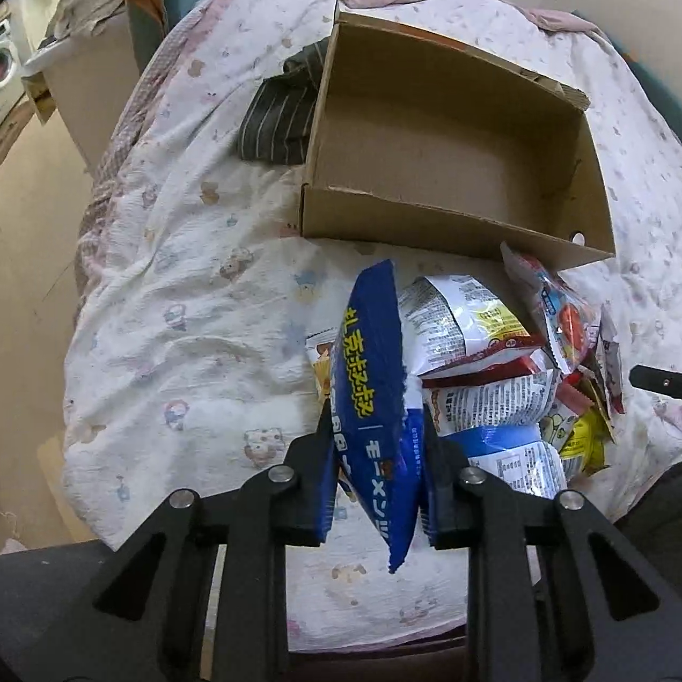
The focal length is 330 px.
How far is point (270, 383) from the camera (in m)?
0.226
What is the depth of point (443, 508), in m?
0.067
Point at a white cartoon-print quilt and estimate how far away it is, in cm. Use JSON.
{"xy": [189, 378], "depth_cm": 21.6}
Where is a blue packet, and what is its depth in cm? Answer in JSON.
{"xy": [377, 407], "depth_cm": 8.1}
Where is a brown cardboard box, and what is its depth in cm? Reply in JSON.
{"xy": [440, 145], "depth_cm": 31.7}
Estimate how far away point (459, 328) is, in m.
0.192
